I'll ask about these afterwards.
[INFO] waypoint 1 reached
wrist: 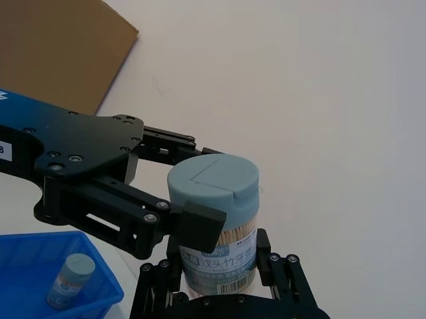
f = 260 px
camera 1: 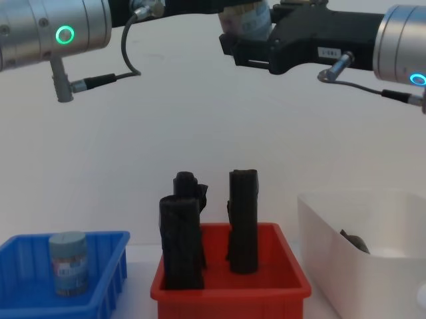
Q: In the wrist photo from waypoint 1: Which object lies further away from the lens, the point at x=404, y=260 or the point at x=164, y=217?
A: the point at x=404, y=260
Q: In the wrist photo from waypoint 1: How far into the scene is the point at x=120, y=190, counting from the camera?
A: 10.9 centimetres
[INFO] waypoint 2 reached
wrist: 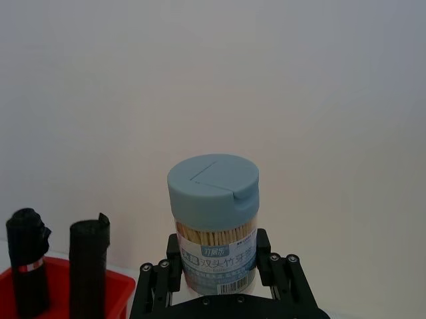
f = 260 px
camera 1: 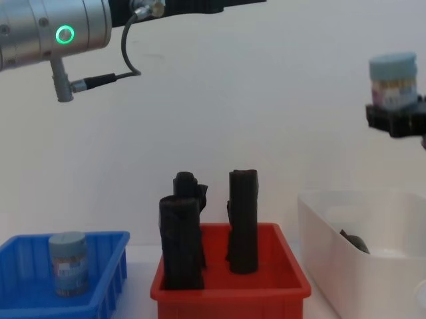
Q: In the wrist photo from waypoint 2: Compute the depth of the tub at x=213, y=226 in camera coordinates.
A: 11.6 centimetres
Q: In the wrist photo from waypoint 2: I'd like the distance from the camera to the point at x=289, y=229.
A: 43.7 centimetres
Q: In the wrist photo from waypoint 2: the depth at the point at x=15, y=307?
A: 37.1 centimetres
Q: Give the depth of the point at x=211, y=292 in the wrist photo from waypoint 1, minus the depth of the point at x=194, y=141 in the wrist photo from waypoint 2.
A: -28.3 centimetres
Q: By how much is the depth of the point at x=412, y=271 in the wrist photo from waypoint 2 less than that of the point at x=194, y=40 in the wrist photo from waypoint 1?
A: 21.5 centimetres
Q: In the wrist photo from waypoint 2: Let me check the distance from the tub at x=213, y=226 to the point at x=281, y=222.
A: 34.8 centimetres
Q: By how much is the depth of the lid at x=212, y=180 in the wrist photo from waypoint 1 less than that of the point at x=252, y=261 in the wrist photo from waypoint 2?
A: 2.3 centimetres
